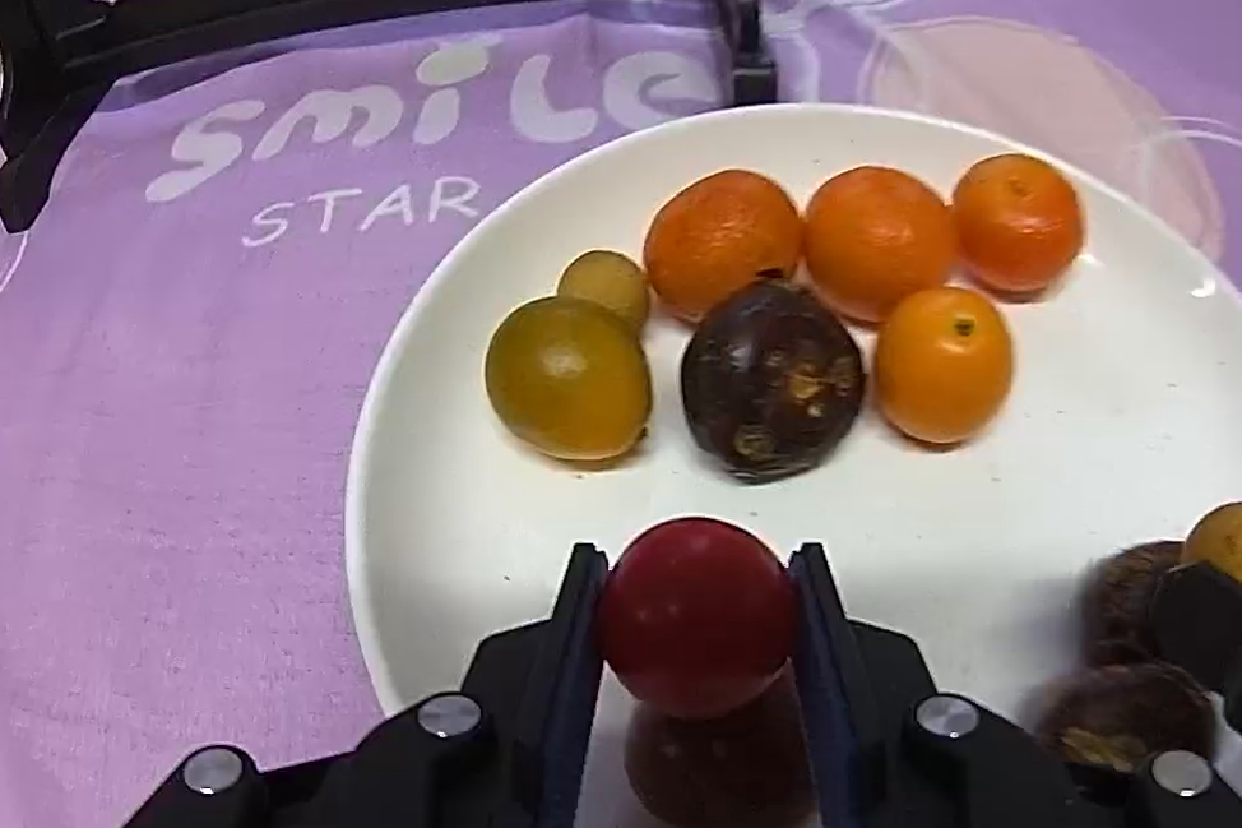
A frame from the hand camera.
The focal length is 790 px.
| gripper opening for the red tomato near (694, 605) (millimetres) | 28 |
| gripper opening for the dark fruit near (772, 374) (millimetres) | 42 |
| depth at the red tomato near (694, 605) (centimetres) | 10.3 |
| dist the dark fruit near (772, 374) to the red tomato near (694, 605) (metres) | 0.081 |
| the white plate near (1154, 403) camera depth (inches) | 8.2 |
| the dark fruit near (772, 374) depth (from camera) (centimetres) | 17.5 |
